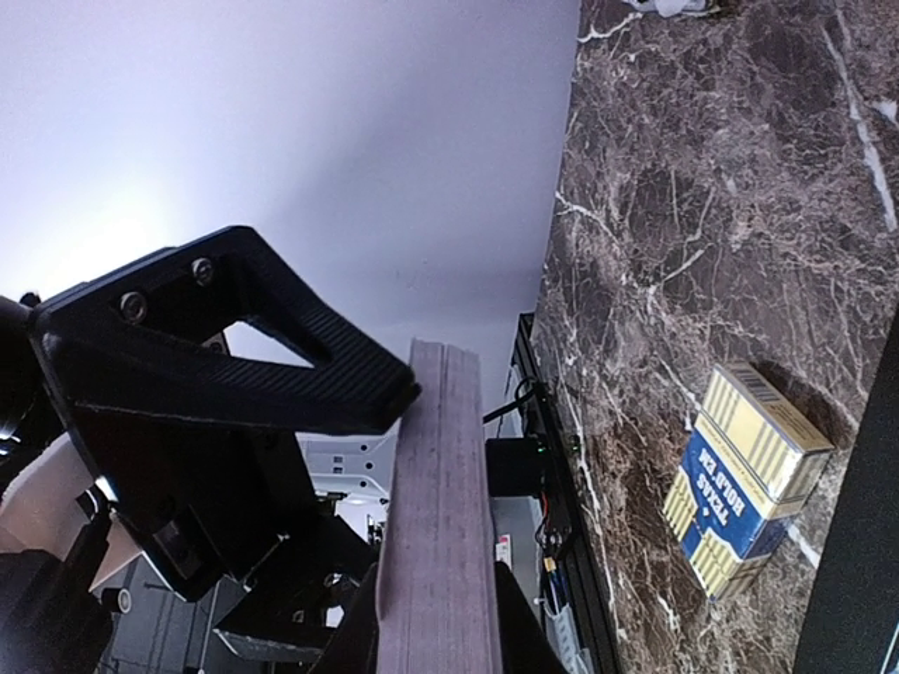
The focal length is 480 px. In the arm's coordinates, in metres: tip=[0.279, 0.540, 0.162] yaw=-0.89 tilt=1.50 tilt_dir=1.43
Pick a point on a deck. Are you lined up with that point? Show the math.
Deck: pixel (438, 534)
Going straight down, the gripper lands at: (880, 506)
Gap right in the image ≈ 0.031 m (as if seen from straight overhead; perspective puts the point's pixel left of the landing spot)
Gap up in the image ≈ 0.012 m (as if seen from straight overhead; perspective puts the point's pixel below the landing spot)
Image right, in the arm's axes = (cos(yaw), sin(yaw)) = (cos(-0.89), sin(-0.89)) = (0.629, -0.777)
Image up, in the arm's axes = (-sin(yaw), cos(yaw)) = (0.777, 0.629)
Move = gap right × image right + gap up × image up = 0.031 × (0.629, -0.777) + 0.012 × (0.777, 0.629) = (0.029, -0.017) m
Goal = tip + move = (0.279, 0.540) + (0.029, -0.017) = (0.308, 0.523) m
Length of the move = √(0.029² + (-0.017)²) = 0.034 m
Lined up (within 0.02 m)? 0.034 ≥ 0.02, so no
